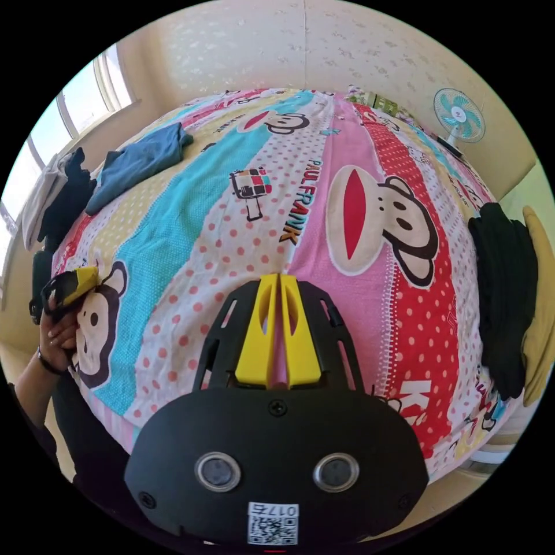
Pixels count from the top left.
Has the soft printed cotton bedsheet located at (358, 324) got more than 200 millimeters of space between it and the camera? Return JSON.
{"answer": false}

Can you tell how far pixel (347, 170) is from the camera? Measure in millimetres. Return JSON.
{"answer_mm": 202}

